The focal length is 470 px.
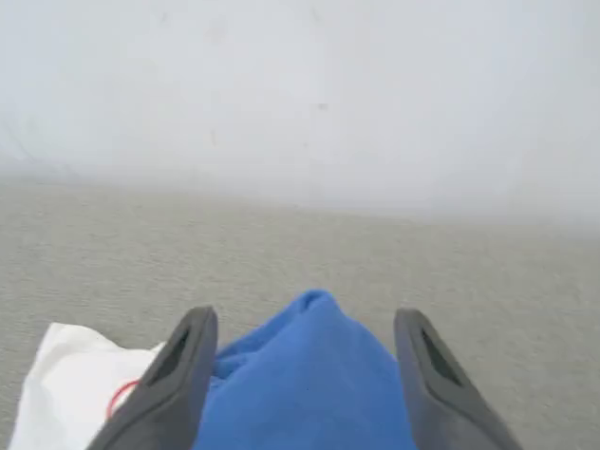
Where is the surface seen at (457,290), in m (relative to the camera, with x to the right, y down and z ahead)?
(0.122, 0.051, 0.360)

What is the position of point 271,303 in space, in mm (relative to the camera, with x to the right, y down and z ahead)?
(-22, 58, 343)

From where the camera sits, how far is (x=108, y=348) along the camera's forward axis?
0.988 ft

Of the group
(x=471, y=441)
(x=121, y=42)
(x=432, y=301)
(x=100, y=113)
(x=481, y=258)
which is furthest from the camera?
(x=100, y=113)

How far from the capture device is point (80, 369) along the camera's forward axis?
10.72 inches

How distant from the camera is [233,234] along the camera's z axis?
41.2 cm

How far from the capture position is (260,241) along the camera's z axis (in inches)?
15.87

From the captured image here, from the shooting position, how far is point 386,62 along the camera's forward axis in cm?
45.6

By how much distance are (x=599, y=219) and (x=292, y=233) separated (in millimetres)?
371

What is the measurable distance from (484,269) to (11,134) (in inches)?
22.80

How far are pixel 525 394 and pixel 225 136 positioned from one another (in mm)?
402

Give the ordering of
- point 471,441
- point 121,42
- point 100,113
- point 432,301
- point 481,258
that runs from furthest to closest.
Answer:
point 100,113, point 121,42, point 481,258, point 432,301, point 471,441

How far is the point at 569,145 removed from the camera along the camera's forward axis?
478mm

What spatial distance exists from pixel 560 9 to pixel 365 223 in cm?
24.2

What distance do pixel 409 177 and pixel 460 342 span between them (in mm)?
260

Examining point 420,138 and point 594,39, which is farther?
point 420,138

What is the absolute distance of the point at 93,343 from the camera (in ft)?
1.003

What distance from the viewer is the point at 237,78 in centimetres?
49.5

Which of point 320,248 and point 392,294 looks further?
point 320,248

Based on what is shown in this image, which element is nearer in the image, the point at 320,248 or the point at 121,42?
the point at 320,248

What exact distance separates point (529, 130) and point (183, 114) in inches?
14.45

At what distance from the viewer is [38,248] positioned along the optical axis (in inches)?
15.49

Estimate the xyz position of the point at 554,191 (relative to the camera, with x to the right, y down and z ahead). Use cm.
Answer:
(28.3, -3.7, 51.9)
